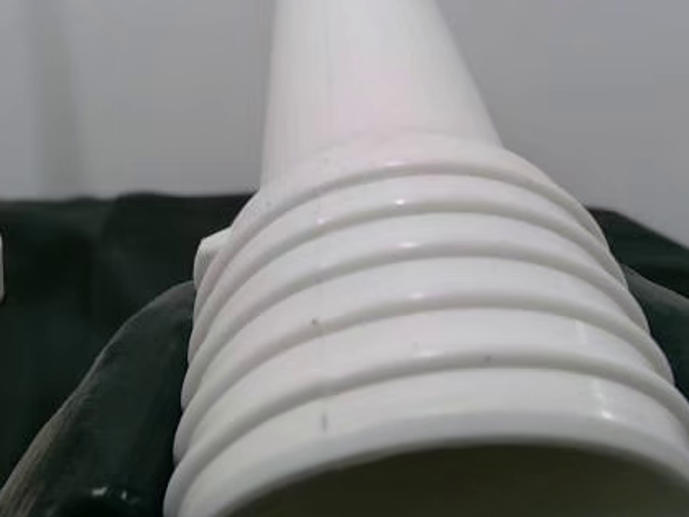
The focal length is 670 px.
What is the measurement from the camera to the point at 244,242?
0.213 feet

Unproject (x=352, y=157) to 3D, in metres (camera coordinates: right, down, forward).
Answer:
(0.001, -0.010, 0.063)

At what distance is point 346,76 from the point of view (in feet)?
0.270

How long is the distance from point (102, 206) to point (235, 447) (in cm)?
44.0

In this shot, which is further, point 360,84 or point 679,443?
point 360,84

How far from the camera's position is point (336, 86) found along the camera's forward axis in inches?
3.20

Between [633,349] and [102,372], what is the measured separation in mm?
50

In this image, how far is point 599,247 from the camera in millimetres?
64

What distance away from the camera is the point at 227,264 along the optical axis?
2.58 inches

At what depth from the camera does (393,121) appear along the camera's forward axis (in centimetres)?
7.5

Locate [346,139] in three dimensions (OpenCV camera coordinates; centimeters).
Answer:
(0.0, -1.3, 7.3)

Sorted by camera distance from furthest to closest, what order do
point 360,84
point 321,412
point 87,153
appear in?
1. point 87,153
2. point 360,84
3. point 321,412

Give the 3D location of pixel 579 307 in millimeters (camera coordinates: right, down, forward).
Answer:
(20, 4, 56)

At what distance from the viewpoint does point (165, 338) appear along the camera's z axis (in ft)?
0.228

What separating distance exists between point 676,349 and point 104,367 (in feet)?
0.188

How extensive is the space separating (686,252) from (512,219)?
467 mm

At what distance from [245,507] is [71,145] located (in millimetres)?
448

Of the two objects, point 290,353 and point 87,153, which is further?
point 87,153

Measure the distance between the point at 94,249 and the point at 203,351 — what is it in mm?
382

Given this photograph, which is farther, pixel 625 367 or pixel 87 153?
pixel 87 153

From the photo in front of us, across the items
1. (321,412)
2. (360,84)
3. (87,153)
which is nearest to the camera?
(321,412)

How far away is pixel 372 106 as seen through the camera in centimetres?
7.7

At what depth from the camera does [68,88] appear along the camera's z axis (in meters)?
0.442
